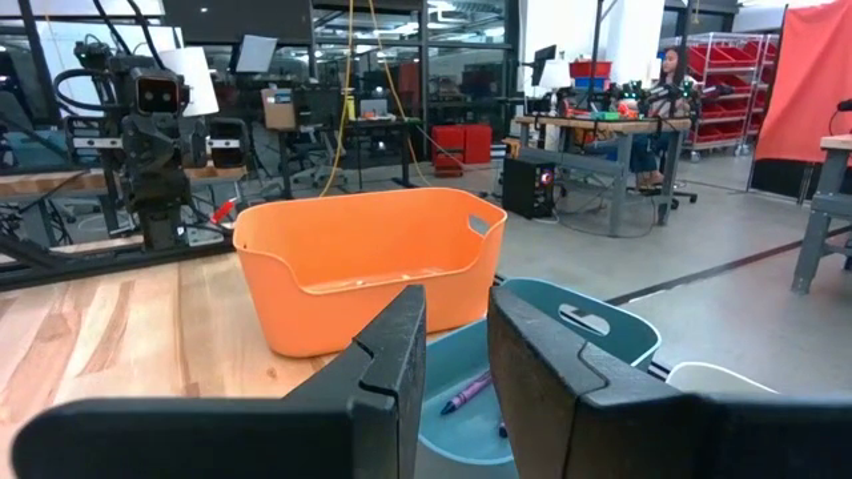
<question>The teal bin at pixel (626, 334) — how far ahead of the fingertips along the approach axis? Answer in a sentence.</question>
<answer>To be level with the teal bin at pixel (626, 334), the gripper must still advance 181 mm.</answer>
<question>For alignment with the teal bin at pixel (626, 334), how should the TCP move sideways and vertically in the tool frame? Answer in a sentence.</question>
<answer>Lining the jaws up with the teal bin at pixel (626, 334) requires a translation of 141 mm to the right and 126 mm down.</answer>
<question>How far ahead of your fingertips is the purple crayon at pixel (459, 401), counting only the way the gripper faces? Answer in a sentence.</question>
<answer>Depth-wise, along the approach, the purple crayon at pixel (459, 401) lies in front of the fingers by 166 mm.</answer>
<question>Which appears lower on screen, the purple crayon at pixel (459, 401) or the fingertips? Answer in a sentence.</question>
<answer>In the picture, the purple crayon at pixel (459, 401) appears lower than the fingertips.</answer>
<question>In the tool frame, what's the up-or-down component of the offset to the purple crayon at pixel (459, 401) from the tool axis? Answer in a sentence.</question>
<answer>Looking through the wrist camera, the vertical separation between the gripper's forward line and the purple crayon at pixel (459, 401) is 175 mm down.</answer>
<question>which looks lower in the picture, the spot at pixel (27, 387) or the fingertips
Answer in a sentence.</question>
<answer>The spot at pixel (27, 387) is lower in the picture.</answer>
